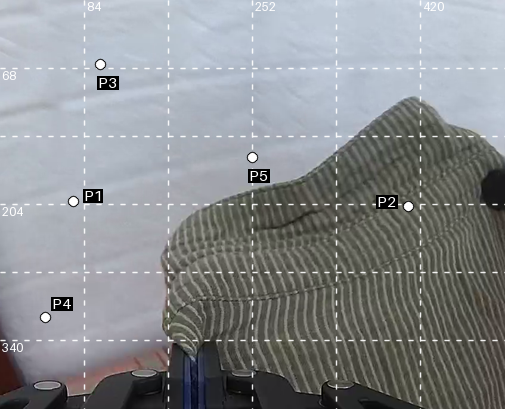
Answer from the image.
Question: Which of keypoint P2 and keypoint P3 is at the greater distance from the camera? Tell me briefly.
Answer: I think keypoint P3.

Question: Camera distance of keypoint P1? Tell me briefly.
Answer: That's 33.2 centimetres.

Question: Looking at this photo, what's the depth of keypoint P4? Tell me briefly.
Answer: 35.8 centimetres, roughly.

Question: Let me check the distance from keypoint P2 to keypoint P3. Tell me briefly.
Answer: Just about 23.2 centimetres.

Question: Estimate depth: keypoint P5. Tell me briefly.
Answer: It's about 40.2 centimetres away.

